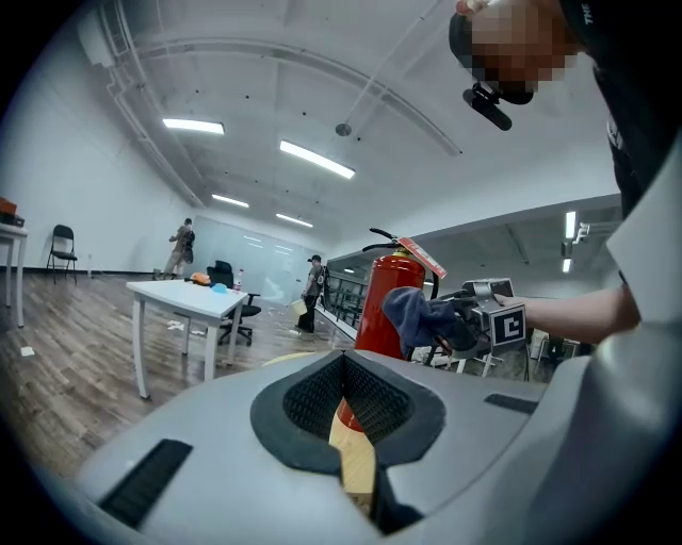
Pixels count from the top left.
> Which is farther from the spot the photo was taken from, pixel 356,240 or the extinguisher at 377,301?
pixel 356,240
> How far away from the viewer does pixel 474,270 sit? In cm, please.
about 421.9 cm
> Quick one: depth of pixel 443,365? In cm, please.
about 261.1 cm
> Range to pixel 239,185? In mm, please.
about 4564 mm
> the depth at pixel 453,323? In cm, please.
about 23.4 cm
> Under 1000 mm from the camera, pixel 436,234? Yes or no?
no
